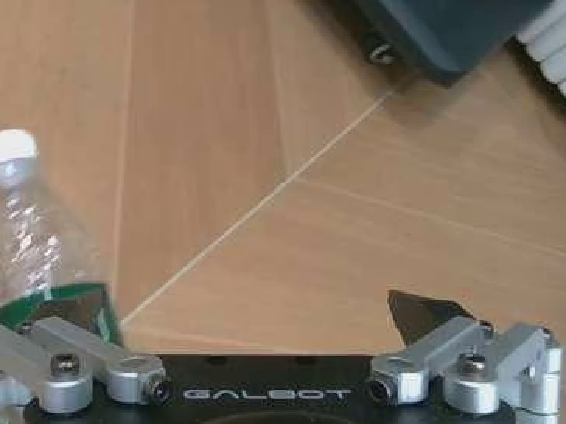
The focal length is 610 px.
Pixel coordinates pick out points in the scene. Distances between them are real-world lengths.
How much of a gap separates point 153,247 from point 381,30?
297 millimetres

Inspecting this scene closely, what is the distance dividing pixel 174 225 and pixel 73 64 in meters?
0.142

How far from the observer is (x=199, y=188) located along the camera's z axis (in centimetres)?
44.4

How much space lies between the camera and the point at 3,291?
0.988 ft

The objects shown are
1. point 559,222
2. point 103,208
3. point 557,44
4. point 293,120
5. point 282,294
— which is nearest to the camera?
point 103,208

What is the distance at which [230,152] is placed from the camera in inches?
18.75

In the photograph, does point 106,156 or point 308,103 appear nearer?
point 106,156

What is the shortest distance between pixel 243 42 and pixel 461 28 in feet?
0.710

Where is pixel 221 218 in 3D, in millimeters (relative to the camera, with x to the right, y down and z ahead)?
(-45, 4, 443)

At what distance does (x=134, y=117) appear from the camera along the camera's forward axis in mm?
438

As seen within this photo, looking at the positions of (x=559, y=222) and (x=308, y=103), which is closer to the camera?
(x=308, y=103)

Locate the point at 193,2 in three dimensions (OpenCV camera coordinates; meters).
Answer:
(-0.081, -0.190, 0.533)

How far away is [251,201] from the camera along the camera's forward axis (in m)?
0.467

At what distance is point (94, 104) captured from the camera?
0.422 meters

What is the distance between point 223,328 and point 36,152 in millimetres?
167

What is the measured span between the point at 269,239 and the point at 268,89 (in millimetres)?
151

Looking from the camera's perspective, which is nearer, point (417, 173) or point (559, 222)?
point (417, 173)

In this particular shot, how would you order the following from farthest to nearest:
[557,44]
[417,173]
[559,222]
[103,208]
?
[557,44]
[559,222]
[417,173]
[103,208]

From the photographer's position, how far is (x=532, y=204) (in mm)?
696

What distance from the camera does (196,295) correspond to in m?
0.402

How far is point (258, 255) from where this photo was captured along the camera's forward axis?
1.467ft

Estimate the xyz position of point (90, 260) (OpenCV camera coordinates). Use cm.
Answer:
(-11.8, 3.0, 36.8)

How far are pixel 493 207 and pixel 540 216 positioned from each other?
0.078 m
